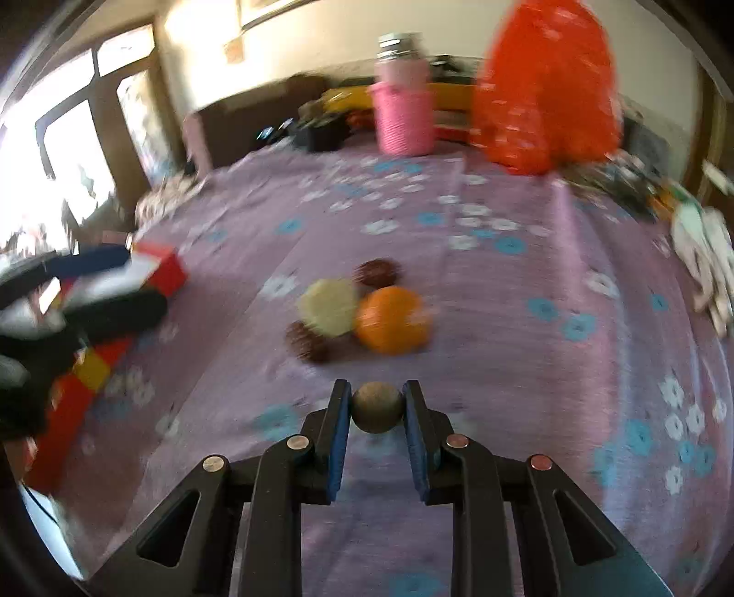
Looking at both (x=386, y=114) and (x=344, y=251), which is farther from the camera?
(x=386, y=114)

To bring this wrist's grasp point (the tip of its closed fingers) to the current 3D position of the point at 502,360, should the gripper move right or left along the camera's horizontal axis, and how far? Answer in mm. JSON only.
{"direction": "right", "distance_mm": 67}

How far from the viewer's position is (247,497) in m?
0.061

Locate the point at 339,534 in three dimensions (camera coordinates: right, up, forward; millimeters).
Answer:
(-15, -90, 91)

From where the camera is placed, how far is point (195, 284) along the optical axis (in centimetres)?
20.8

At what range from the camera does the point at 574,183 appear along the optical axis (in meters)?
0.275

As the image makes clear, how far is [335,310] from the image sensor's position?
141mm

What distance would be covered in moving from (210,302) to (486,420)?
0.201 metres

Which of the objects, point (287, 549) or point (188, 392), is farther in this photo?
point (188, 392)

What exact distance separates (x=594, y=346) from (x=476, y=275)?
0.092m

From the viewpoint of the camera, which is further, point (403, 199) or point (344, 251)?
point (403, 199)

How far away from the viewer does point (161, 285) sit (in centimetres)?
18.5

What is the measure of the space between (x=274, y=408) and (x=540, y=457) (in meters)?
0.121

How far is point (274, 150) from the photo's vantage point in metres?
0.433

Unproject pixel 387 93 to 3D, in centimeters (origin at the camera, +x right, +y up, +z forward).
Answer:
(1.7, 28.5, 27.9)

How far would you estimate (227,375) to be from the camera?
147 mm

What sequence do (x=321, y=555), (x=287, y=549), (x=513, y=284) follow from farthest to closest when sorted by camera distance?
(x=513, y=284) → (x=321, y=555) → (x=287, y=549)

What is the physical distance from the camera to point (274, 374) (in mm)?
146

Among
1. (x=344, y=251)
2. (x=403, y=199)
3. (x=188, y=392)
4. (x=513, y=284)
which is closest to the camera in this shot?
(x=188, y=392)

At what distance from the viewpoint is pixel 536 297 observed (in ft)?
0.538

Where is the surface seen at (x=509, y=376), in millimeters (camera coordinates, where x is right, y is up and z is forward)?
(70, -31, 132)

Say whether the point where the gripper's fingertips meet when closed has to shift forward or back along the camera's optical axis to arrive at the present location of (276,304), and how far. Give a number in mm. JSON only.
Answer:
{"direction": "forward", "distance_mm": 52}

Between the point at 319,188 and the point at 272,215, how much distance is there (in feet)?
0.219

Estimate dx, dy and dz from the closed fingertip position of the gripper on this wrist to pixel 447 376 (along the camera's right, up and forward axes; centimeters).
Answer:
(3.6, 0.6, 0.8)

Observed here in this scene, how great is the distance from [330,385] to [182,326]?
13.0 centimetres

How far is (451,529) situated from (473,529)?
0.063m

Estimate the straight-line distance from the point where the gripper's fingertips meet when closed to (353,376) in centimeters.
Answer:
1.8
